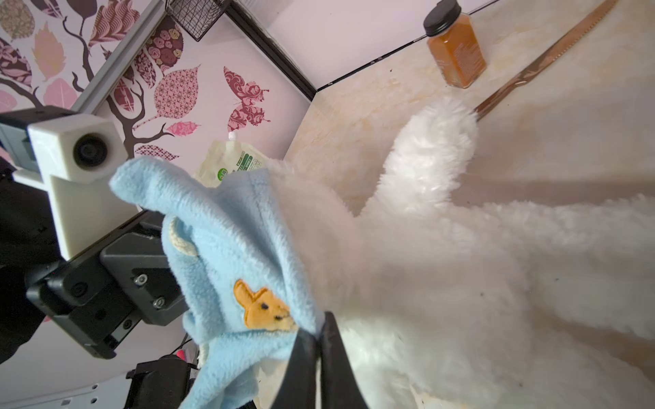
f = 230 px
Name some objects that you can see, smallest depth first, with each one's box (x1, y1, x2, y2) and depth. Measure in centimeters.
1. orange spice jar: [424, 0, 486, 88], 30.1 cm
2. white green pouch: [195, 132, 268, 187], 54.3 cm

